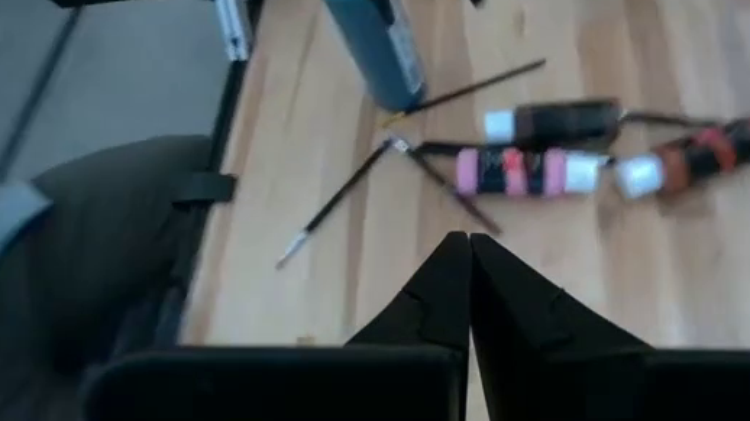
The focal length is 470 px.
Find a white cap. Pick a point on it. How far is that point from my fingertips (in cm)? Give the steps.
Where the fingertips would meet: pixel (469, 250), depth ≈ 10.9 cm
White cap: pixel (642, 171), depth ≈ 32.4 cm
Ahead = object depth − fingertip depth = 32.4 − 10.9 = 21.5 cm
Right of the fingertips ≈ 14.0 cm
Down from the fingertips ≈ -1.8 cm
Total distance = √(ahead² + right² + down²) = √(21.5² + 14.0² + (-1.8)²) = 25.7 cm
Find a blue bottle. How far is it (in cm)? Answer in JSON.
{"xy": [381, 44], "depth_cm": 33.7}
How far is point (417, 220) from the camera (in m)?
0.37
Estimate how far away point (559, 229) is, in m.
0.35
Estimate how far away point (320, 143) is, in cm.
41.8
